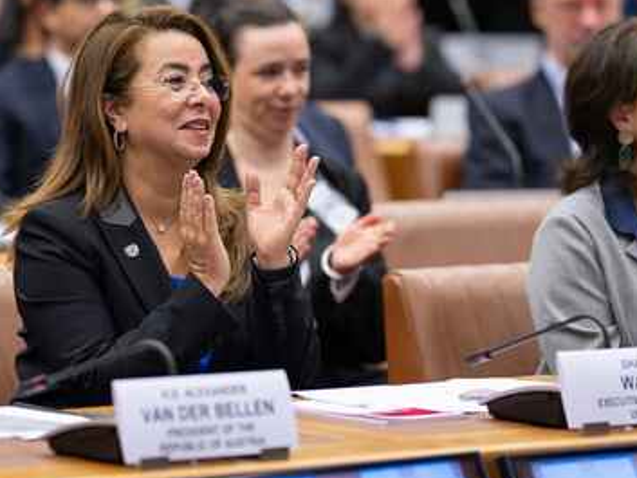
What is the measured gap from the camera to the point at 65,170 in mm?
8139

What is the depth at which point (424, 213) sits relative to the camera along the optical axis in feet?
33.9

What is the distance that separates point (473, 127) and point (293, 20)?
2745 mm

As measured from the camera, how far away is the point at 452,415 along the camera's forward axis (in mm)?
6669

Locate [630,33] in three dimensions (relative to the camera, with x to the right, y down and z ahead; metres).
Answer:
(0.57, -0.38, 9.05)

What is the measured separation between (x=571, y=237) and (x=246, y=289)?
40.5 inches

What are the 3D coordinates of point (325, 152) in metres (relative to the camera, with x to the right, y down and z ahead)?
(0.02, -0.19, 11.11)

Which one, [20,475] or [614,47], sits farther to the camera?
[614,47]

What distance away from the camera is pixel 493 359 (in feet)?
29.1

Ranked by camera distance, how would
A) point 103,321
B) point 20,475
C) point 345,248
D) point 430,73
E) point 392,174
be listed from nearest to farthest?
1. point 20,475
2. point 103,321
3. point 345,248
4. point 392,174
5. point 430,73

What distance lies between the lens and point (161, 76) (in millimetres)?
8104

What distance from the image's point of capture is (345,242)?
917 centimetres

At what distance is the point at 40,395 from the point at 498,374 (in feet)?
4.94

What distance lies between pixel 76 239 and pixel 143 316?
161 mm

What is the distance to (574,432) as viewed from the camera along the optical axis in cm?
631

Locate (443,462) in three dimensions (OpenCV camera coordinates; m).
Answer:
(0.15, 0.27, 5.87)

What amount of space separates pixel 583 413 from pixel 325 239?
3.96m

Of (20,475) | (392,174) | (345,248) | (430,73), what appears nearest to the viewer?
(20,475)

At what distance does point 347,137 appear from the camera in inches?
473

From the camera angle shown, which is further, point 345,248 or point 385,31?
point 385,31

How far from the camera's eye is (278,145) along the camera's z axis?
1064 centimetres

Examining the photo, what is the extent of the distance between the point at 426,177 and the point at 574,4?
4.45 feet

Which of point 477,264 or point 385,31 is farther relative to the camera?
point 385,31
